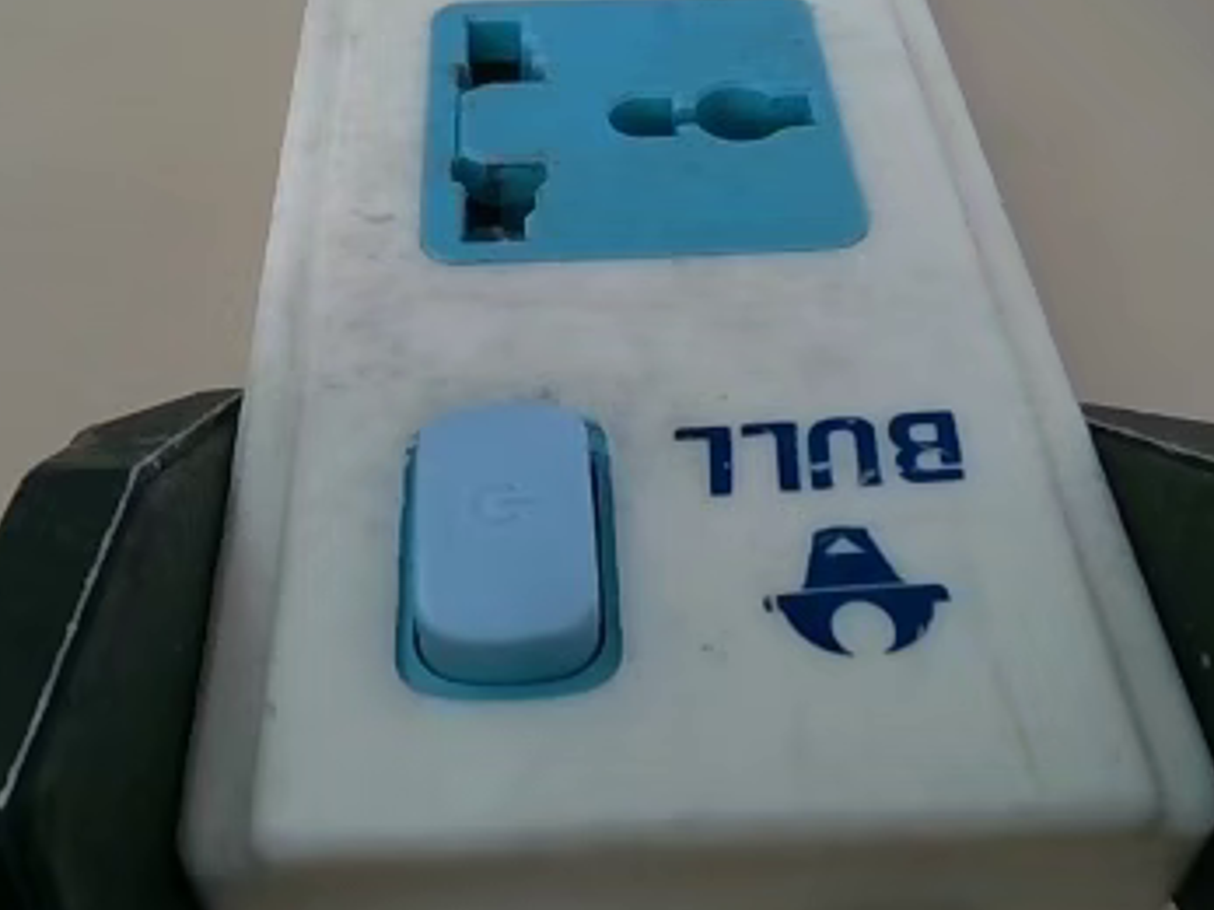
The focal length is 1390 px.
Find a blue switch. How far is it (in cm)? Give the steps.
Location: (509, 568)
Edges: (509, 404), (509, 694)
Size in the image = 694 - 404 = 290 px
True size ≈ 1.7 cm
Distance from the camera = focal length × true size / size in the image = 1390 × 1.7 / 290 = 8.1 cm
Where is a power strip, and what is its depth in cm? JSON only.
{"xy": [687, 673], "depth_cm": 7.4}
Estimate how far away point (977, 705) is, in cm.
7.3
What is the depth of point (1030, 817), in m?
0.07
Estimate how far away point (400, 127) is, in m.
0.11
